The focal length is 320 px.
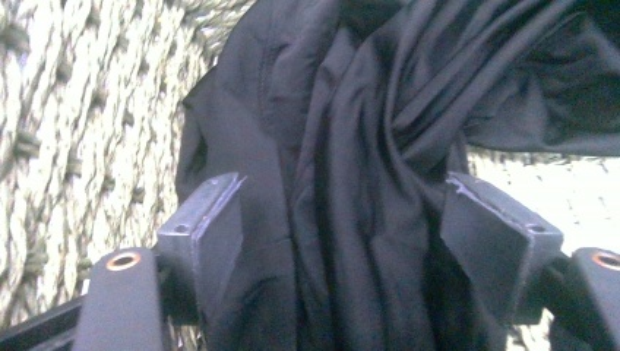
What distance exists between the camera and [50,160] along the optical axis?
0.077m

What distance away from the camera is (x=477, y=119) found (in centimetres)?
13.2

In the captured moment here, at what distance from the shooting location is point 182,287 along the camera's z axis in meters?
0.064

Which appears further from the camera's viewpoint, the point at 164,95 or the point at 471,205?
the point at 164,95

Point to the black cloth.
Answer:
(366,146)

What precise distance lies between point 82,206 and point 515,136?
0.156m

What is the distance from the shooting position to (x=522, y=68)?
12.2cm

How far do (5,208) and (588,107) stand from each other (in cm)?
19.2

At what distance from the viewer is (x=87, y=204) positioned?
0.083 m

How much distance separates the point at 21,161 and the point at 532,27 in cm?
14.5

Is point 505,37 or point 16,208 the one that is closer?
point 16,208

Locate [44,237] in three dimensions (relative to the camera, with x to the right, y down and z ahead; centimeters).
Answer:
(-6.0, 1.4, 7.1)

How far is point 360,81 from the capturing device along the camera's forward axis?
0.102 metres

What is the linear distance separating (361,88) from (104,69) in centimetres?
8.4

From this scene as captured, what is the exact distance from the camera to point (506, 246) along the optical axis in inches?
2.70

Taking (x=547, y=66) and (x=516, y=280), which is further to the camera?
(x=547, y=66)

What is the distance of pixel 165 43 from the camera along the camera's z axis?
0.478ft

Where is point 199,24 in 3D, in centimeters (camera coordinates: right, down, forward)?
(-6.3, -8.7, 18.0)
